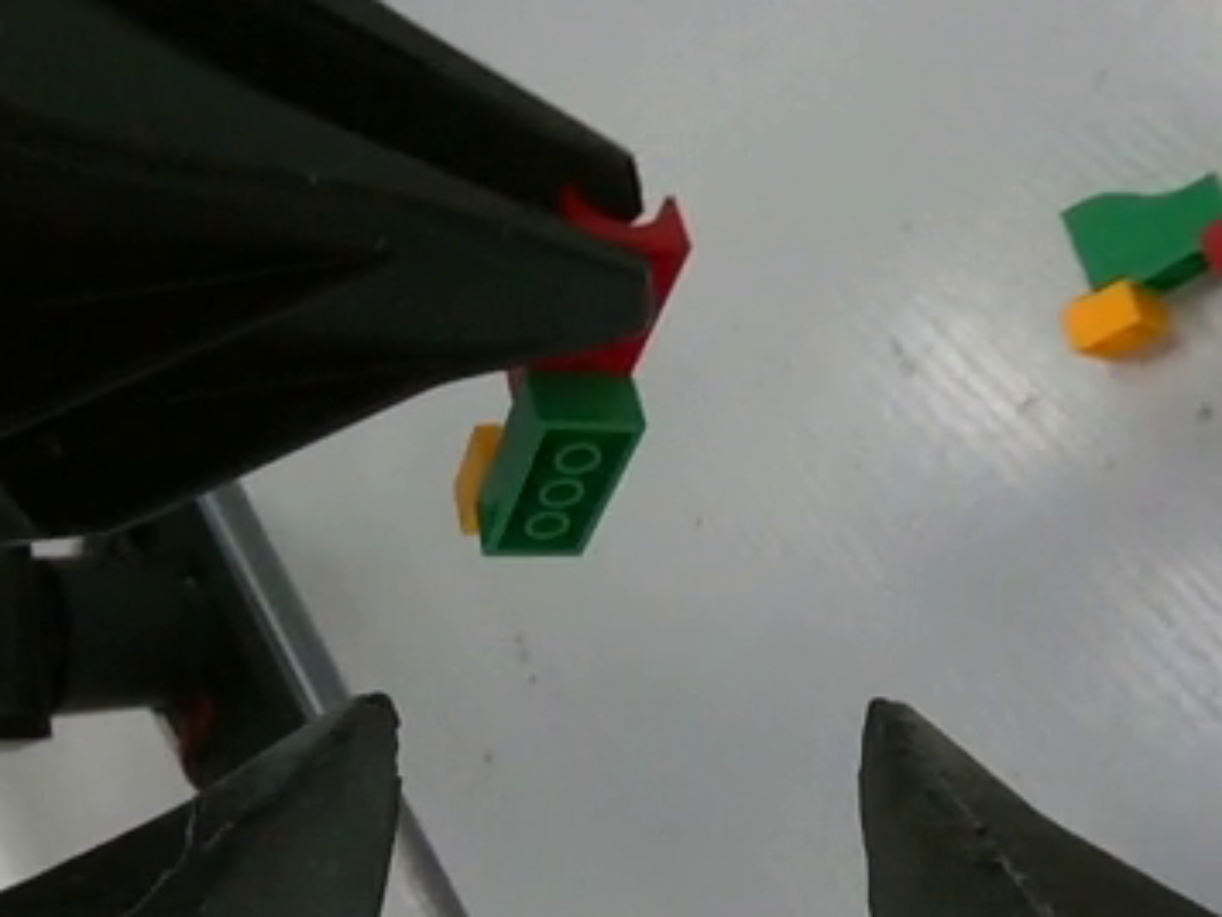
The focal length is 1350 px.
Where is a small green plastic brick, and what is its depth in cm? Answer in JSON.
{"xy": [571, 434], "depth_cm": 18.2}
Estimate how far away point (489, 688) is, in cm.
43.9
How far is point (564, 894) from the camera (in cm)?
41.5
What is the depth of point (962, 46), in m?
0.32
